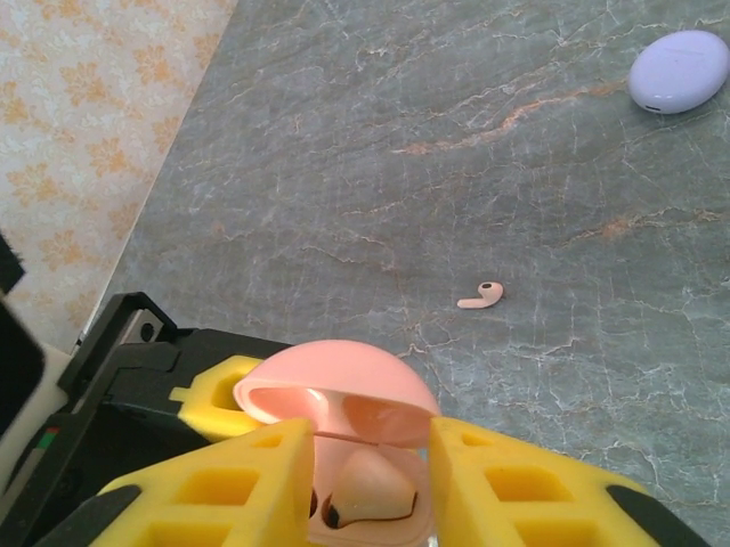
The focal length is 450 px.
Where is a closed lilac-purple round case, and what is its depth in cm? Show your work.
Location: (680, 71)
Opposite edges: (662, 37), (697, 106)
Span in pixels = √((697 - 662)² + (106 - 37)²) = 77 px
Physical span ≈ 4.8 cm
Distance from the camera = focal length × physical span / span in pixels = 450 × 4.8 / 77 = 28.1 cm
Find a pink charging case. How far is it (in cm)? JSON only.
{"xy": [337, 382], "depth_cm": 9.4}
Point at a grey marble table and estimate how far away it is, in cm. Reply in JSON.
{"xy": [378, 137], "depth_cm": 39.4}
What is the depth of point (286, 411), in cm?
10.4
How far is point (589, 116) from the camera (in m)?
0.297
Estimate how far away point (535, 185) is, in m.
0.303
